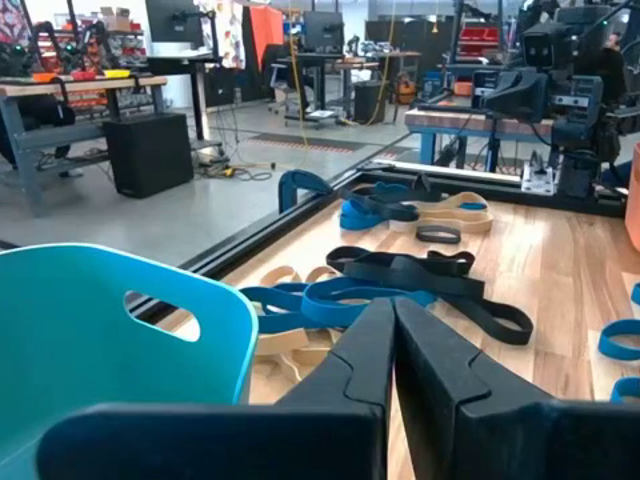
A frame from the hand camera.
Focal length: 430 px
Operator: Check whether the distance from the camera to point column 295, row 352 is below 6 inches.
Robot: no
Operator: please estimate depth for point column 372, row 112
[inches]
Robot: about 226.8 inches
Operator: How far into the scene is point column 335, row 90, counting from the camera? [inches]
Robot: about 237.1 inches
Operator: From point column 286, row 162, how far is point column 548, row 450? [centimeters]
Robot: about 463.6 centimeters
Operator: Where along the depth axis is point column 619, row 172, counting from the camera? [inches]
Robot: about 26.6 inches
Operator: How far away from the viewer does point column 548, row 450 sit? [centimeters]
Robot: about 3.6 centimeters
